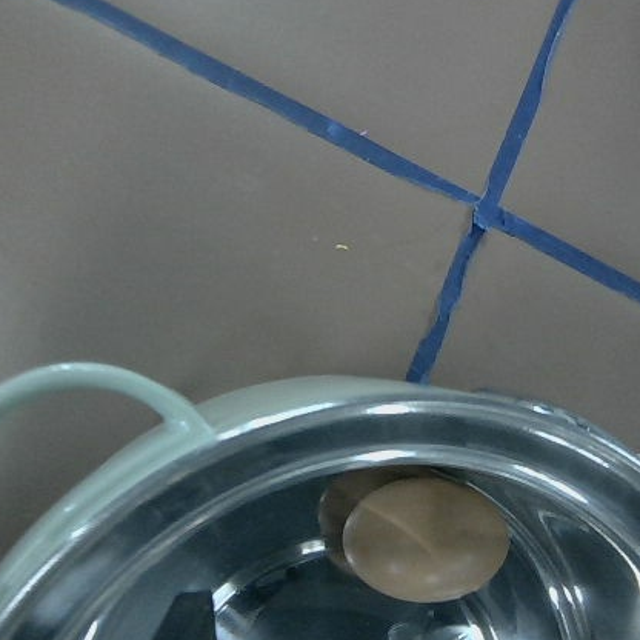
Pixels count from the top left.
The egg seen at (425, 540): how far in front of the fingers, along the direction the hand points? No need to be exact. around 9 cm
